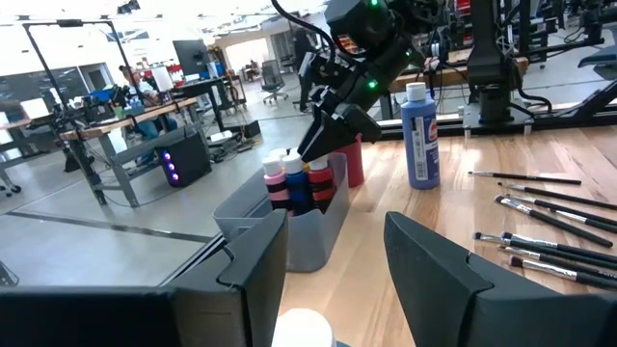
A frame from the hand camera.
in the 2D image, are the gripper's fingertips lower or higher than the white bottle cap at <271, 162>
Lower.
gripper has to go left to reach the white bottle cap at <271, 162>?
yes
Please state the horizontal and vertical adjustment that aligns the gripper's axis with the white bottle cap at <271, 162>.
0.068 meters left / 0.080 meters down.
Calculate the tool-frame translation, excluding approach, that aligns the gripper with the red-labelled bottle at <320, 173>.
0.002 meters right / 0.088 meters down.
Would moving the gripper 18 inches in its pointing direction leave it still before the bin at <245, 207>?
no
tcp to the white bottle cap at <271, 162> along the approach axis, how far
0.337 meters forward.
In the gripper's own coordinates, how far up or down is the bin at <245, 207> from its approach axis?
0.142 meters down.
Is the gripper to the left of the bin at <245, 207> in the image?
no
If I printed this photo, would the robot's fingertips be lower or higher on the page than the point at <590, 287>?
Higher.
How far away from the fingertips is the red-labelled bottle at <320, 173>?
Approximately 0.320 meters.
